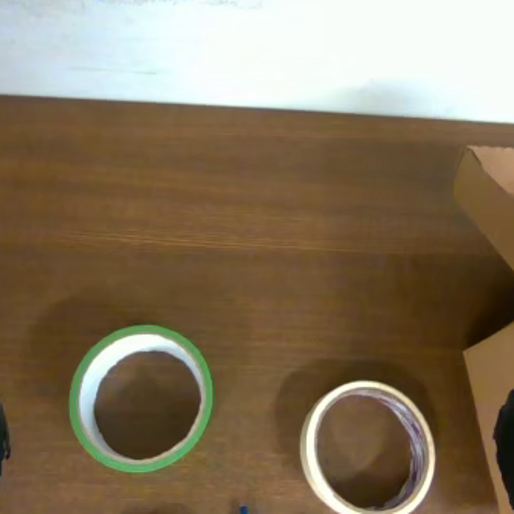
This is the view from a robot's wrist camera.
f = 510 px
Operator: Pick the white tape roll at column 418, row 476 as your reference: is the green tape roll at column 140, row 338 to the left or to the right in the frame?
(A) right
(B) left
Robot: (B)
Operator: On screen, relative to the green tape roll at column 140, row 338, is the white tape roll at column 418, row 476 up or down?
(A) up
(B) down
Robot: (B)
Operator: Does the green tape roll at column 140, row 338 span less than 0.05 m in width?
(A) No
(B) Yes
Robot: (A)
